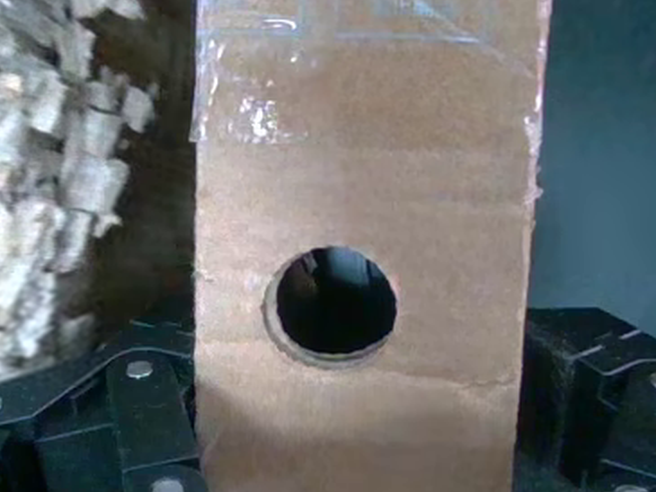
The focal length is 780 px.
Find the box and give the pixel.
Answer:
[365, 137]

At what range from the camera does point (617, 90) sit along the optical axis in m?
0.325

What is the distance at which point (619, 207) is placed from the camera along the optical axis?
0.329m

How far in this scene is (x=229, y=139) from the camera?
125 mm

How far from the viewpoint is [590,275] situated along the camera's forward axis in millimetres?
330

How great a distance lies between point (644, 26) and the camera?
1.058 feet
